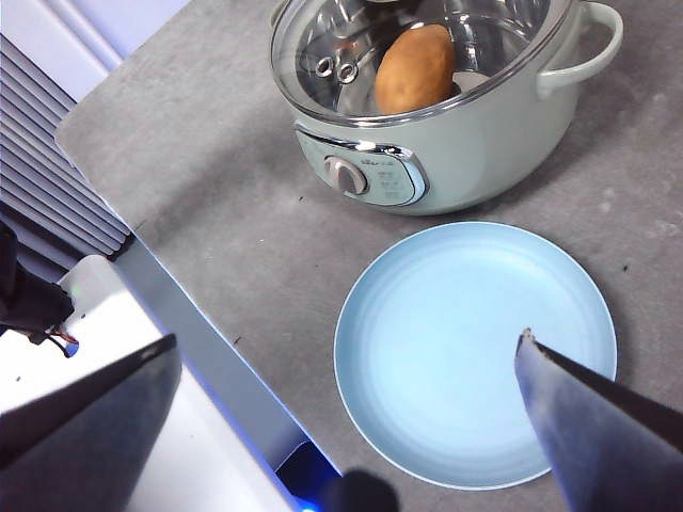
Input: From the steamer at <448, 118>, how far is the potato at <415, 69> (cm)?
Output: Around 8.8 cm.
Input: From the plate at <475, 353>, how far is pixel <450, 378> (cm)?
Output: Around 2.6 cm.
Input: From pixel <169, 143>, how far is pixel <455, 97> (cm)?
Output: Around 43.5 cm.
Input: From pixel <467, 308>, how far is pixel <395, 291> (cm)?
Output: Around 6.2 cm.
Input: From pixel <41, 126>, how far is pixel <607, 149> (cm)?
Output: Around 143.2 cm.
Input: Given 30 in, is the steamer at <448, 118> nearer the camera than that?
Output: yep
